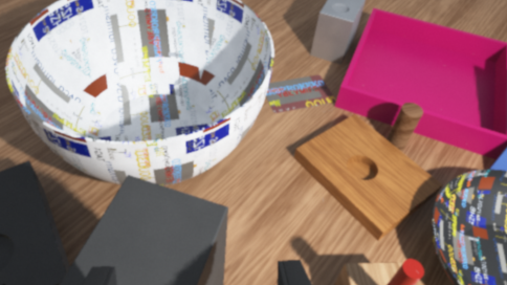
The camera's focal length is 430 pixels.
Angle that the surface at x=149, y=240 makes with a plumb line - 90 degrees
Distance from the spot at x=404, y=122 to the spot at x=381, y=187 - 8cm
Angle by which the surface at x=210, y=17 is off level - 81 degrees
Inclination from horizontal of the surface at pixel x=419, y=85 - 0 degrees
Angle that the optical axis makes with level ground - 50 degrees
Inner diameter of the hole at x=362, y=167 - 3cm
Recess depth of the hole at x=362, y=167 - 1cm
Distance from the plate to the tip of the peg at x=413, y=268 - 6cm
